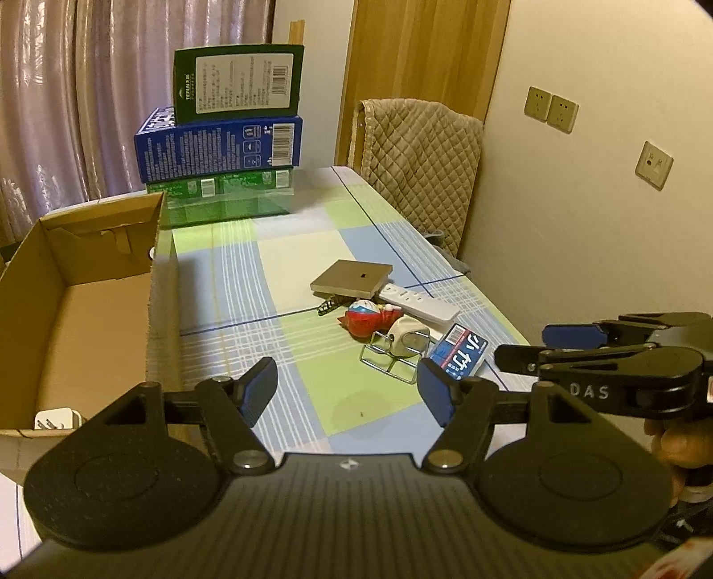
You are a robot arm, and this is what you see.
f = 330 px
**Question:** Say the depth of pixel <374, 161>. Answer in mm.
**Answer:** 789 mm.

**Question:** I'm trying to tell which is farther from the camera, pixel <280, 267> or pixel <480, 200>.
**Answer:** Pixel <480, 200>.

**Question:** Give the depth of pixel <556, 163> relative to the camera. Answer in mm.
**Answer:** 740 mm.

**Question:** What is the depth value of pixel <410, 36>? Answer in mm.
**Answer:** 652 mm.

